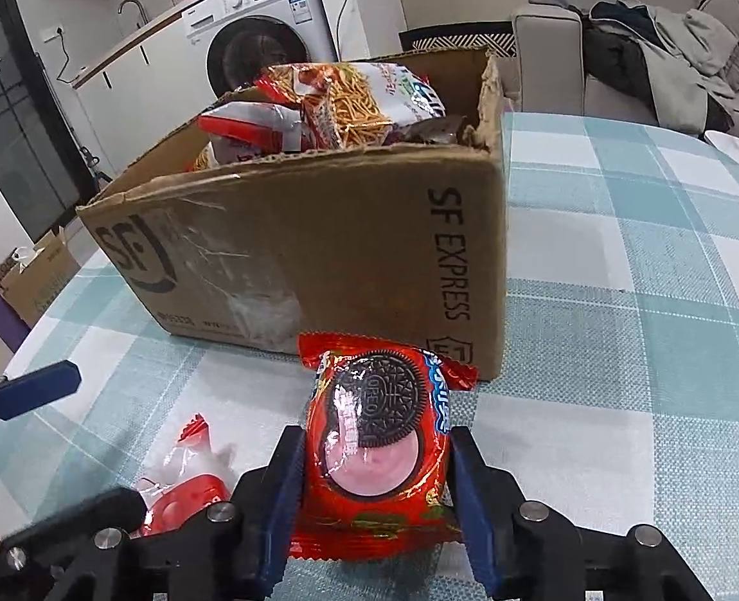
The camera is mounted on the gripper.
The point at 56,418 is at a depth of 8.3 inches.
The scene depth at the point at 351,579 is 4.6 inches.
From the lens, the point at 369,27 is about 53.3 inches away.
The scene depth at the point at 364,564 is 4.8 inches.
Out of the point at 103,89 and the point at 564,295, closest to the camera is the point at 564,295.
A straight line from the point at 56,418 to the point at 103,89 would be 103.6 inches long.
In this image, the depth of the point at 527,265 is roughly 8.5 inches.
